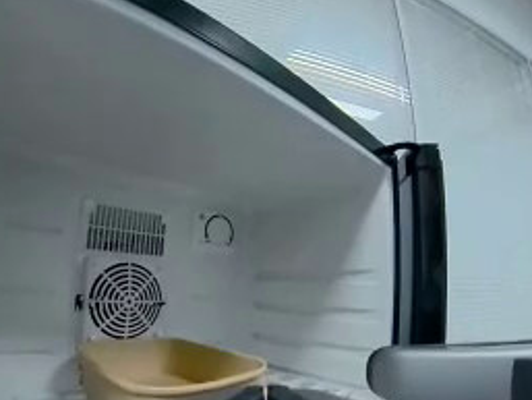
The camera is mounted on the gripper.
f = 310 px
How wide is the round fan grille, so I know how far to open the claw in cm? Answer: Probably around 7.9 centimeters.
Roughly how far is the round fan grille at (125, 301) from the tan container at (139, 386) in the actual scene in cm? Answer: That's roughly 15.3 centimeters.
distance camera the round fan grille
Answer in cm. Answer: Close to 30.6 centimeters.
